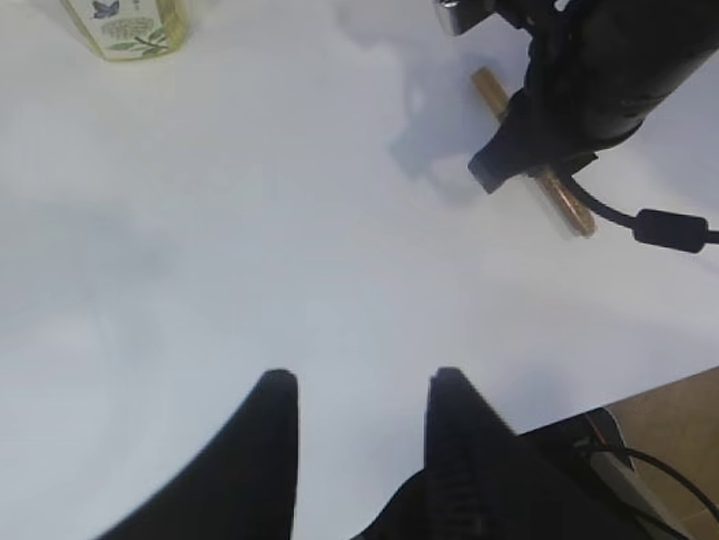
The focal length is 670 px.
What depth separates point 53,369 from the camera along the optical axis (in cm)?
39.3

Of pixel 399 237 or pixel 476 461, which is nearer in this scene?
pixel 476 461

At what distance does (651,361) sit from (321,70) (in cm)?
28.3

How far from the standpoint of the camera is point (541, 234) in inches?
17.25

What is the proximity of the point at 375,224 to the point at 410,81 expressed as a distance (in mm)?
99

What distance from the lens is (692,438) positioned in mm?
1159

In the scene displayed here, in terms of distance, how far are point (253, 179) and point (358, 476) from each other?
0.629 feet

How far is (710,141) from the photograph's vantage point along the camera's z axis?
0.459 metres

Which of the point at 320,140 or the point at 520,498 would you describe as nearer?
the point at 520,498

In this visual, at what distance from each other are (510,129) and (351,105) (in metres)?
0.119

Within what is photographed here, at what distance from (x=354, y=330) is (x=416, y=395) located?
2.17 inches

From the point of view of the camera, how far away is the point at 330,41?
43.3 centimetres

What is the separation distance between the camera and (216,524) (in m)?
0.074

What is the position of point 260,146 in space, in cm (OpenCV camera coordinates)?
(-6.3, -7.8, 42.0)

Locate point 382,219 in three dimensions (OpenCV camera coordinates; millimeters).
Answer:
(14, -32, 426)

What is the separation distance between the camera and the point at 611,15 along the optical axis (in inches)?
10.03

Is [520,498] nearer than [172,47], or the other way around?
[520,498]

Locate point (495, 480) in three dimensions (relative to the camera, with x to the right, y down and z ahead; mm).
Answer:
(16, 25, 83)

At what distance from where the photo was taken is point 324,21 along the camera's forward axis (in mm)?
434

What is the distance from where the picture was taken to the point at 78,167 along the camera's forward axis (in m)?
0.406

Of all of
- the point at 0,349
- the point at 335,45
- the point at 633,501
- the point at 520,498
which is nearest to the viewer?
the point at 520,498

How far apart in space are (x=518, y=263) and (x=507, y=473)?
1.184ft

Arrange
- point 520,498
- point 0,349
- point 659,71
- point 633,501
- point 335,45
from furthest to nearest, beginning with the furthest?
point 633,501, point 335,45, point 0,349, point 659,71, point 520,498
